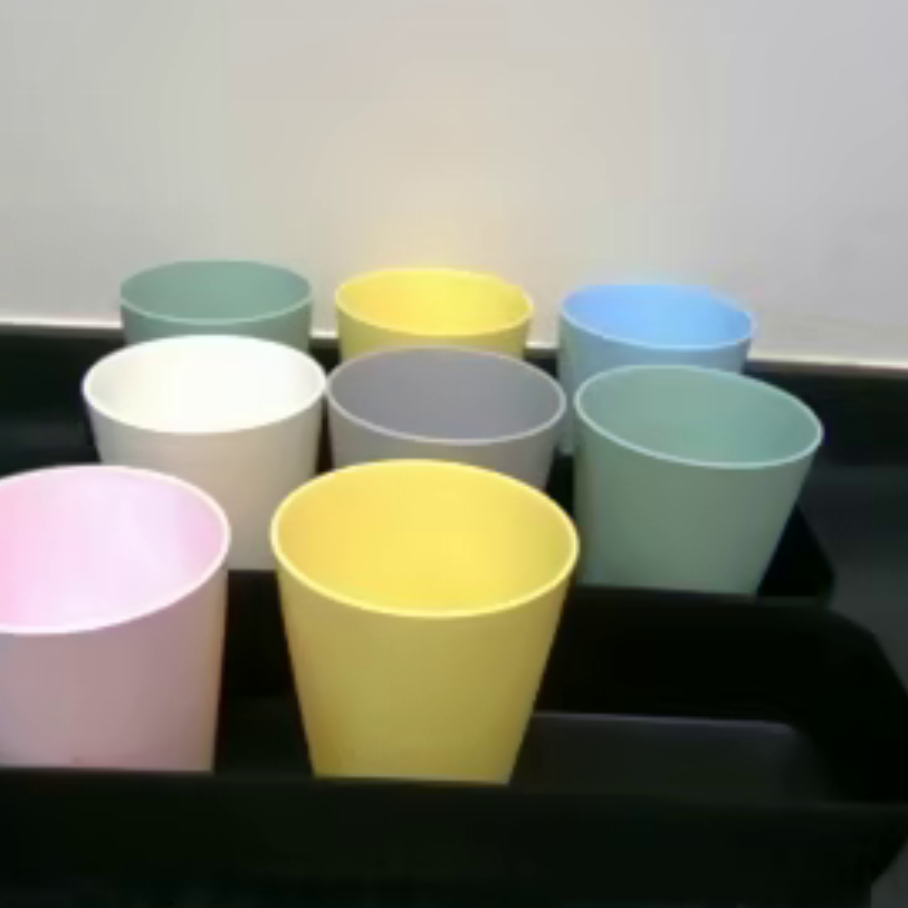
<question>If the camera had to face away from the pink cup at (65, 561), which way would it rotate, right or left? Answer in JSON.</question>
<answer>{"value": "right"}</answer>
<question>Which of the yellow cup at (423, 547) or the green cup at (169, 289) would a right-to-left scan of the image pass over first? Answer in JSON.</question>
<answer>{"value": "the yellow cup"}</answer>
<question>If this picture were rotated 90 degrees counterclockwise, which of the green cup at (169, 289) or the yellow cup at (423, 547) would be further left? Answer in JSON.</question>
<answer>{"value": "the green cup"}</answer>
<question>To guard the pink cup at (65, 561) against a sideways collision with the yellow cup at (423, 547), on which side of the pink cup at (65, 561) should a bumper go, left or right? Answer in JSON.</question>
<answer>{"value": "right"}</answer>
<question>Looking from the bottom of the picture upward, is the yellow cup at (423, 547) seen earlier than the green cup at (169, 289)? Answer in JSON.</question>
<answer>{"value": "yes"}</answer>
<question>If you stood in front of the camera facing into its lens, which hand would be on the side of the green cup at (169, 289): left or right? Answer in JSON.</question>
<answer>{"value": "right"}</answer>
